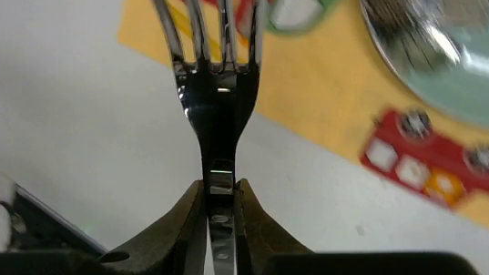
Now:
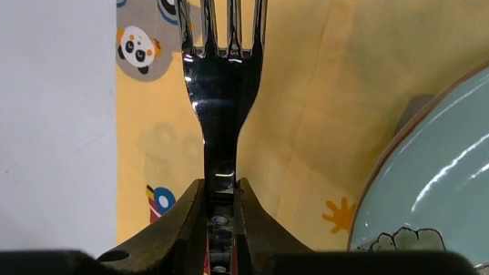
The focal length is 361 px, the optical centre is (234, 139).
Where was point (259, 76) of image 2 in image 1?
moved
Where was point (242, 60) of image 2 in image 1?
moved
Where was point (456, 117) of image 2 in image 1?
out of view
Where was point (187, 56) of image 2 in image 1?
moved
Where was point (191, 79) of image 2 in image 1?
moved
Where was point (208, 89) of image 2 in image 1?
moved
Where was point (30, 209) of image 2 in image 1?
[10, 4]
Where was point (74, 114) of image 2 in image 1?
out of view
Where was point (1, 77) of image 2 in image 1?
out of view
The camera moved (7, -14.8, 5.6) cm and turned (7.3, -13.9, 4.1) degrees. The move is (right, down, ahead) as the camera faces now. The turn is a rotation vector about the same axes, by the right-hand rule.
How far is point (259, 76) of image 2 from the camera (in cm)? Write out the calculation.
Same point in image 1: it moved, so can't triangulate
Depth ≈ 11.8 cm
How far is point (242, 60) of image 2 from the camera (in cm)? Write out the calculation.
Same point in image 1: it moved, so can't triangulate
Depth ≈ 11.6 cm
